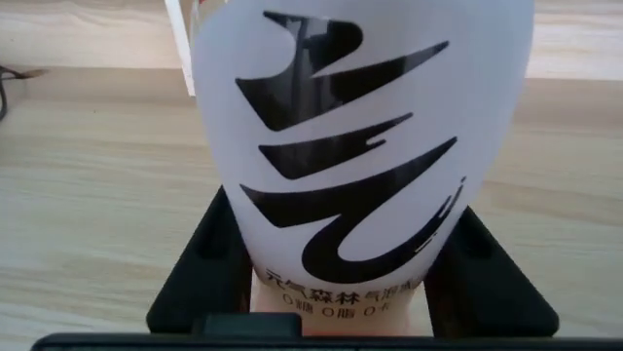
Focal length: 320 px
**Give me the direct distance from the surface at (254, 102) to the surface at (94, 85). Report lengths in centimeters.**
53.5cm

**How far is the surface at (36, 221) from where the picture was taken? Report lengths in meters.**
0.244m

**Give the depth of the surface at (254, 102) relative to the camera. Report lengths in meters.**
0.056m

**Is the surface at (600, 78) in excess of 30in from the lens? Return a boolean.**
false

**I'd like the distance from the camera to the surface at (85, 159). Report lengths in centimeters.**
31.2cm

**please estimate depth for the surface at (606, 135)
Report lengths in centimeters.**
30.4cm

